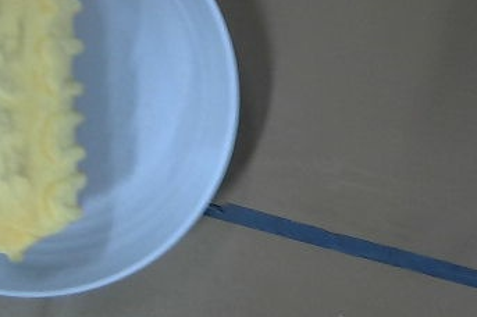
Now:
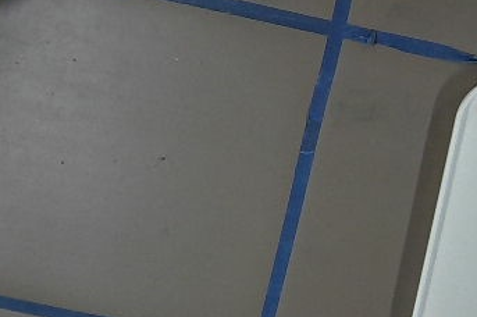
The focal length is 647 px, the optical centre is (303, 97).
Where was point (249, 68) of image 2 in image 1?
out of view
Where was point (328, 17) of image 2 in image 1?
out of view
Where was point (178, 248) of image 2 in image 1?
out of view
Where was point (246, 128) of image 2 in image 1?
out of view
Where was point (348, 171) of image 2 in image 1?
out of view
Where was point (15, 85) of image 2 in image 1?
out of view
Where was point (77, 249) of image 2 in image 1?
out of view
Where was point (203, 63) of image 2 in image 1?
out of view
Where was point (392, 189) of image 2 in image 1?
out of view
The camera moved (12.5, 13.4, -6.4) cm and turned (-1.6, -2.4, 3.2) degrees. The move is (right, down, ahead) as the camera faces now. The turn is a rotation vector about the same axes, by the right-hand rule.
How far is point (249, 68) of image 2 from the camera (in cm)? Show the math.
In image 1: out of view, so can't triangulate
Estimated depth ≈ 41.9 cm
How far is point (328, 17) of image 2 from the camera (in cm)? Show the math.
In image 1: out of view, so can't triangulate
Estimated depth ≈ 41.3 cm
